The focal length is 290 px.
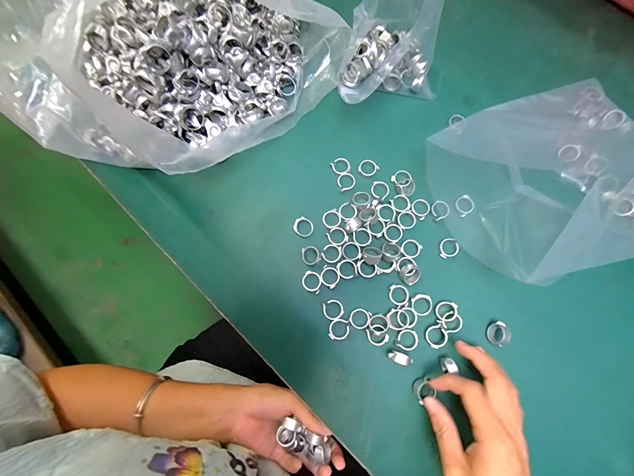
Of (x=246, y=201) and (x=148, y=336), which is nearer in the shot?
(x=246, y=201)

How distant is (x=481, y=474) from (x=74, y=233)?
4.784 ft

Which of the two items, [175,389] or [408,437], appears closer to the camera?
[408,437]

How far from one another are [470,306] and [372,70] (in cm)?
29.5

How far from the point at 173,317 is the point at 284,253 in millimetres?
961

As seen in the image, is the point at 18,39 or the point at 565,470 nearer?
the point at 565,470

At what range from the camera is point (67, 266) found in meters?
1.140

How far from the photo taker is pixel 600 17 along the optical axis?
1.327ft

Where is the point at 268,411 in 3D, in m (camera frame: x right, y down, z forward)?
(-0.052, 0.185, 0.311)

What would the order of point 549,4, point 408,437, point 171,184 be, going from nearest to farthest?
1. point 408,437
2. point 171,184
3. point 549,4

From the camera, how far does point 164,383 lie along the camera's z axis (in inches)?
12.62

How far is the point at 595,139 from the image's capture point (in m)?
0.349

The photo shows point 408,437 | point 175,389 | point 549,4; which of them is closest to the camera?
point 408,437

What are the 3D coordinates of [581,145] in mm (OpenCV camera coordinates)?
(317, -111, 350)

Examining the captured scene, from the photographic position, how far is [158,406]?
30.5 centimetres

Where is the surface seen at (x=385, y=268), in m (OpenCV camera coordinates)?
(0.076, 0.033, 0.322)

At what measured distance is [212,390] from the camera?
32.1 centimetres

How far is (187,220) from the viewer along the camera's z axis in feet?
1.135

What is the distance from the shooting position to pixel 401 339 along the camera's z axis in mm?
305

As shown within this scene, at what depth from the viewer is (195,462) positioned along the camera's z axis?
213 mm

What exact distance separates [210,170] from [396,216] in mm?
228

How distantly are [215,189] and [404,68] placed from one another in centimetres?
28.3

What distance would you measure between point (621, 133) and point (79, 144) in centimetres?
64.1
